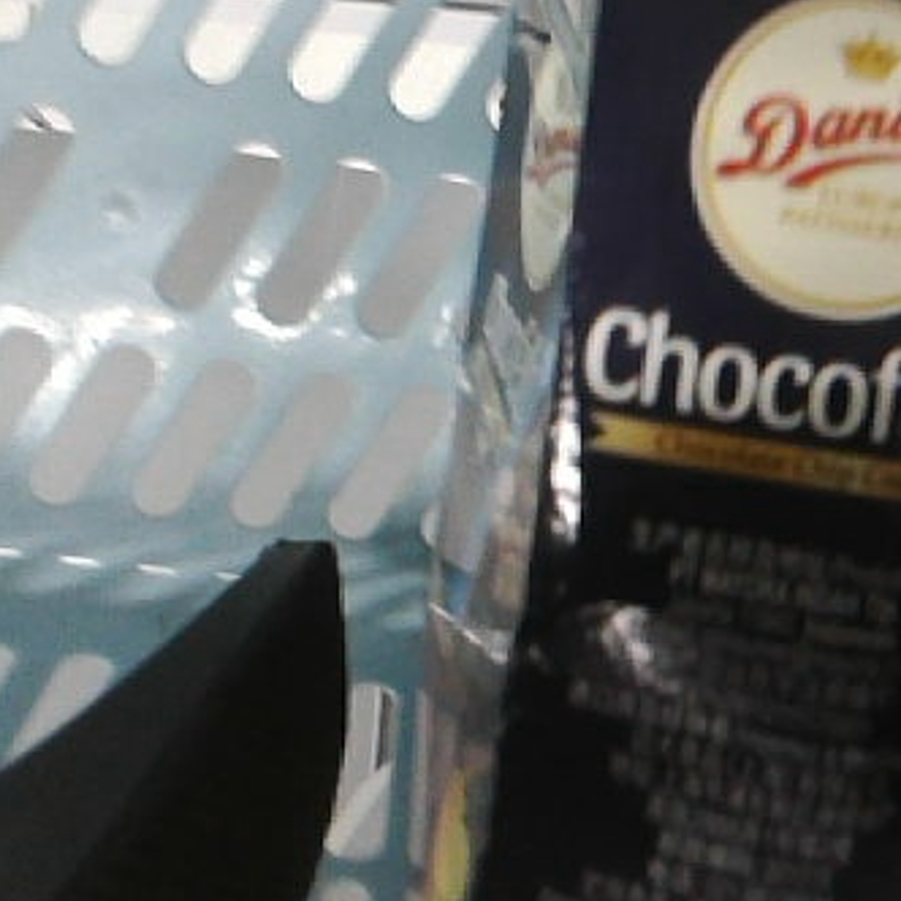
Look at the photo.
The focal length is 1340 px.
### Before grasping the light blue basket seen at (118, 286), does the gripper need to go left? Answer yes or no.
Yes

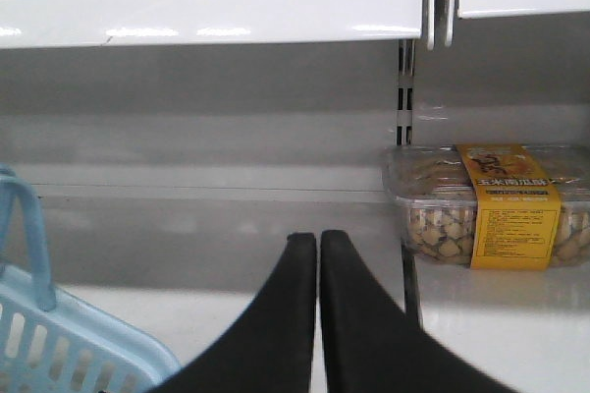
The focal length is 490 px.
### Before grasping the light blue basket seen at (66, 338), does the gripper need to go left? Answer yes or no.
Yes

